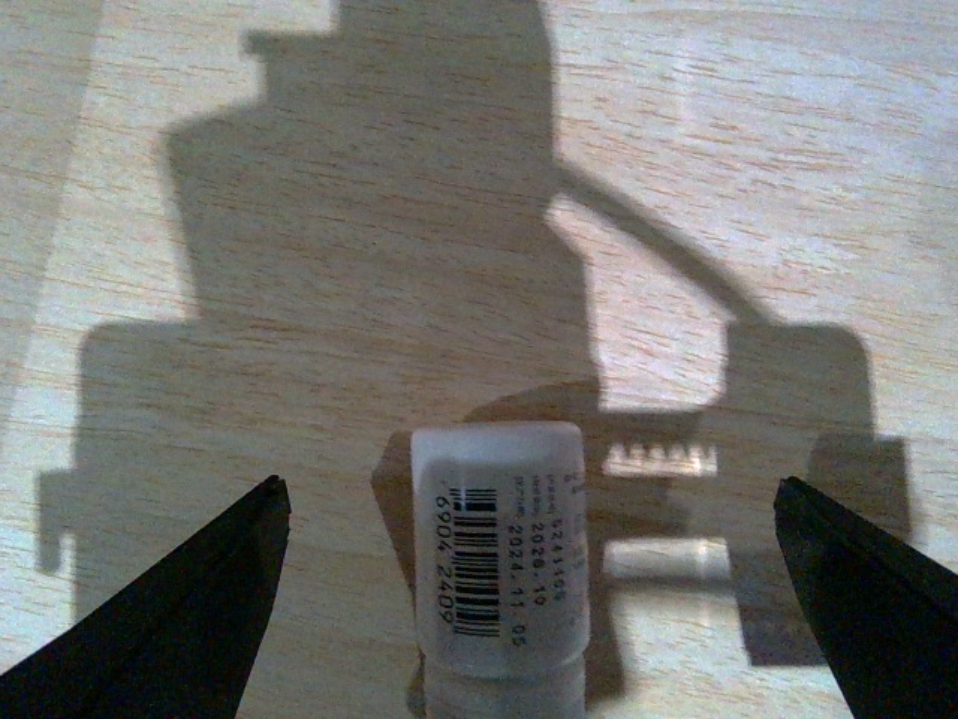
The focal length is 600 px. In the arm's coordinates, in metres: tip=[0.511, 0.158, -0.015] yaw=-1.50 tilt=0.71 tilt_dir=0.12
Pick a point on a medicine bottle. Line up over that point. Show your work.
Medicine bottle: at (497, 562)
Where the gripper would land: (526, 500)
Gap right in the image ≈ -0.006 m
Gap up in the image ≈ -0.009 m
Image right, in the arm's axes = (cos(yaw), sin(yaw)) = (cos(-1.50), sin(-1.50)) = (0.071, -0.997)
Image up, in the arm's axes = (-sin(yaw), cos(yaw)) = (0.997, 0.071)
Move = gap right × image right + gap up × image up = -0.006 × (0.071, -0.997) + (-0.009) × (0.997, 0.071) = (-0.009, 0.005) m
Target = tip + move = (0.511, 0.158) + (-0.009, 0.005) = (0.502, 0.163) m
Length of the move = √((-0.009)² + 0.005²) = 0.010 m
Already lined up (within 0.02 m)? 0.010 < 0.02, so yes
